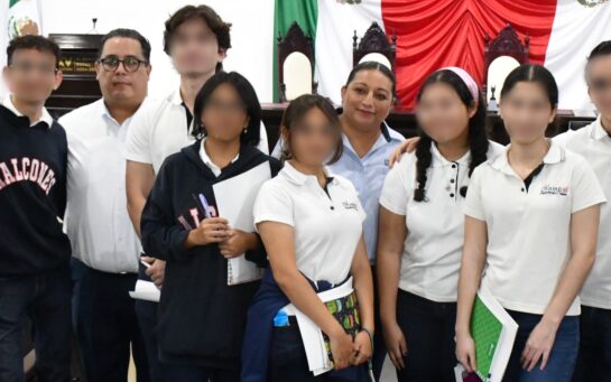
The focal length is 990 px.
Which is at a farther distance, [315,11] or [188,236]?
[315,11]

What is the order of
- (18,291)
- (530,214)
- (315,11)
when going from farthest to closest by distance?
(315,11), (18,291), (530,214)

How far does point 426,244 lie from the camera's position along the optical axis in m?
2.90

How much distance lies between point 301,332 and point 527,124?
0.85 m

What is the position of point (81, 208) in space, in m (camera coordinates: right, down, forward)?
(-0.76, 0.06, 3.36)

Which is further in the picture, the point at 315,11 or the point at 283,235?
the point at 315,11

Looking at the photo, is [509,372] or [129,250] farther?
[129,250]

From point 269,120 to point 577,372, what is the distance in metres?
4.66

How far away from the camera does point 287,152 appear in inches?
114

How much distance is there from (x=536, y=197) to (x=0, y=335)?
171 centimetres

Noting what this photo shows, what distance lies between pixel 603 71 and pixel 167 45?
4.56 feet

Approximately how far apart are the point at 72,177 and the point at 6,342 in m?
0.60

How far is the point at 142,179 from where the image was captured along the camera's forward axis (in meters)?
3.27

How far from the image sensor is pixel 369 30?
27.6 ft

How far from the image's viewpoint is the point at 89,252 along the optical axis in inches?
133

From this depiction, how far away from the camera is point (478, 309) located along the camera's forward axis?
278 cm

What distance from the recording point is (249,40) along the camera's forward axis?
9059 mm

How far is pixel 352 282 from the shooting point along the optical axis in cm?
294

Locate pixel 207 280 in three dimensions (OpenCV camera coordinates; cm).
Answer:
(-29, 26, 291)

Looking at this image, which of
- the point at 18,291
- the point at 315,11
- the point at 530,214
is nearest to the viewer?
the point at 530,214

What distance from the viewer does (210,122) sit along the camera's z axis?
9.52 feet

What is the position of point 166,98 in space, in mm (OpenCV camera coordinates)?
(-464, -310, 3345)

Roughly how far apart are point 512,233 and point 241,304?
0.82m
